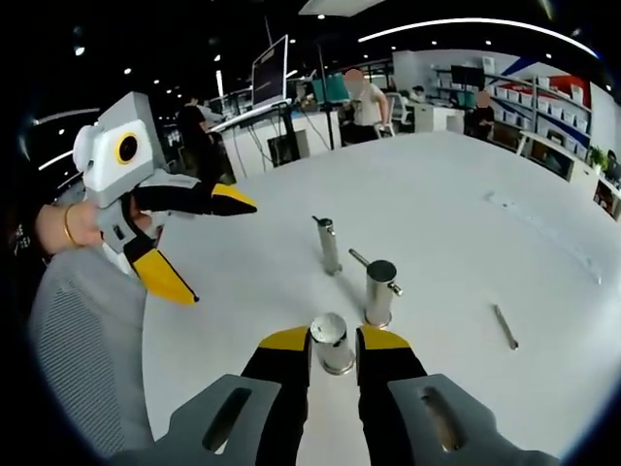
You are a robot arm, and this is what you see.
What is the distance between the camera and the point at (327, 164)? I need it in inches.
19.0 in.
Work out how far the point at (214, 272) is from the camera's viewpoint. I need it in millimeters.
236 mm.
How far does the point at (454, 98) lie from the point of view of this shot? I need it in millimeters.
3039 mm.
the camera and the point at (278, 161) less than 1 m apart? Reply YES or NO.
NO.
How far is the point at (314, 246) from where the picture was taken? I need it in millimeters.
250 mm.
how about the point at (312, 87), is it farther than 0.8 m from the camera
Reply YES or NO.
YES.
